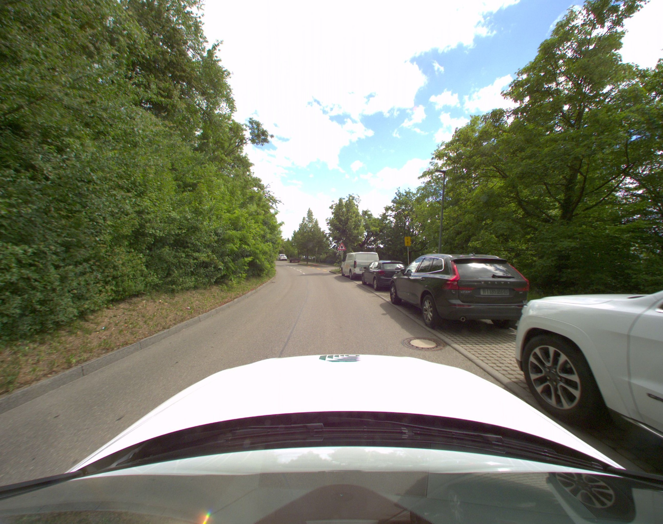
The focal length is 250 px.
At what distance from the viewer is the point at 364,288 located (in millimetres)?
12703

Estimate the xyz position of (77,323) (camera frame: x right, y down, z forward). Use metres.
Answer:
(-4.26, 1.03, 4.09)

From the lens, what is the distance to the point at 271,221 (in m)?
19.2

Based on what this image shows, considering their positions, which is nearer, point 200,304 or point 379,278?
point 200,304

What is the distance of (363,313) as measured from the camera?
280 inches

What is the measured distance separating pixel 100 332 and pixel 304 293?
7.97 metres

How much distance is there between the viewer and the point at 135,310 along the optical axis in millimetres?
5342

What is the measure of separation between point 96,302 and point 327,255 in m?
42.5

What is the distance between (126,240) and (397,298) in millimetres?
7359

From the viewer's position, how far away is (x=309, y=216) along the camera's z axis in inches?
1703

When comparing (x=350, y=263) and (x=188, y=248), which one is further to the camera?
(x=350, y=263)

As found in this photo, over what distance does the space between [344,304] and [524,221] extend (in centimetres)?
1030

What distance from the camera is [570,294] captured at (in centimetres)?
241

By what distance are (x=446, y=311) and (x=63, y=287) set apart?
669 centimetres

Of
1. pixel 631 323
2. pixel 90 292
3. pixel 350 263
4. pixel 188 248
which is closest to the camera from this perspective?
pixel 631 323

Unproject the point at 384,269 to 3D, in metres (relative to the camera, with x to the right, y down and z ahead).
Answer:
(2.27, 0.42, 11.58)

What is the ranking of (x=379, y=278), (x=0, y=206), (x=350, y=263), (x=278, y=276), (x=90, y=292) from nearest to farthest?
1. (x=0, y=206)
2. (x=90, y=292)
3. (x=379, y=278)
4. (x=350, y=263)
5. (x=278, y=276)

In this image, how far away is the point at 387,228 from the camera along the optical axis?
134 ft

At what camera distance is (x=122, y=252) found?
538 centimetres

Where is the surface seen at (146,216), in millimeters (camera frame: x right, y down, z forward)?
(-4353, -1011, 5705)

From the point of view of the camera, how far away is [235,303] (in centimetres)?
912

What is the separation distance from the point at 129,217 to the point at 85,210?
1.12 metres

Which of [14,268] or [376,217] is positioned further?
[376,217]
